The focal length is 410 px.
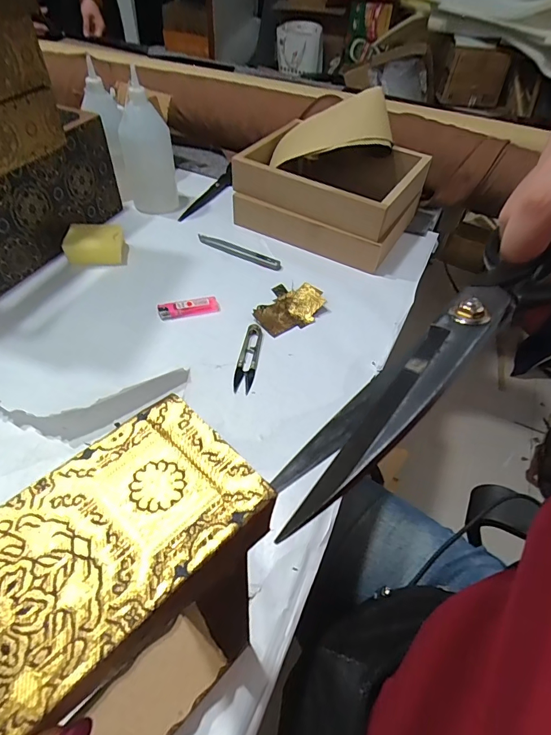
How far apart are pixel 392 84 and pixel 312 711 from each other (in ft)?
6.370

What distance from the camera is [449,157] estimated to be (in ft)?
2.260

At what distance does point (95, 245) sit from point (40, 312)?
0.122 m

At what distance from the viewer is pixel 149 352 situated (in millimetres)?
489

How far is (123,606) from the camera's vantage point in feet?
0.327

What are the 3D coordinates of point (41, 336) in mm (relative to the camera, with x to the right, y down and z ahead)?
(-279, -37, 489)

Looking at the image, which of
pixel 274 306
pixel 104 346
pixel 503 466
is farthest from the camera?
pixel 503 466

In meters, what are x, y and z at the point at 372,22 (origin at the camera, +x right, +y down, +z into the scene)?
(0.418, -1.482, 1.760)

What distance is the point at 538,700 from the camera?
0.548 feet

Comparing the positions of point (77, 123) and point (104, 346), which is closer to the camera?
point (104, 346)

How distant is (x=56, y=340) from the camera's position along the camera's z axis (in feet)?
1.600

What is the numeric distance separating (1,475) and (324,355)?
35.5 cm

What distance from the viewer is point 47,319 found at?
1.676 ft

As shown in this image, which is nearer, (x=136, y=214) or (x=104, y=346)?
(x=104, y=346)

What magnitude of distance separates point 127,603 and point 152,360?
0.402 m

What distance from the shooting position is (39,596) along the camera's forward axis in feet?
0.327

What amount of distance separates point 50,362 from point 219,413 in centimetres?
20.1

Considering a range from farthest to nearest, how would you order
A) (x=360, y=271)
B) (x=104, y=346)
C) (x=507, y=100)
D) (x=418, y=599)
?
(x=507, y=100) > (x=360, y=271) > (x=104, y=346) > (x=418, y=599)

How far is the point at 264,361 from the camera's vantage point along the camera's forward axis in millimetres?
486

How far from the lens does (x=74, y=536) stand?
0.110 meters

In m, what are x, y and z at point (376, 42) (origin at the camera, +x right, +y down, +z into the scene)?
(0.448, -1.447, 1.823)

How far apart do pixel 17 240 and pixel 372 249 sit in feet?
1.558

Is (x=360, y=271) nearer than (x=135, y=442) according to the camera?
No
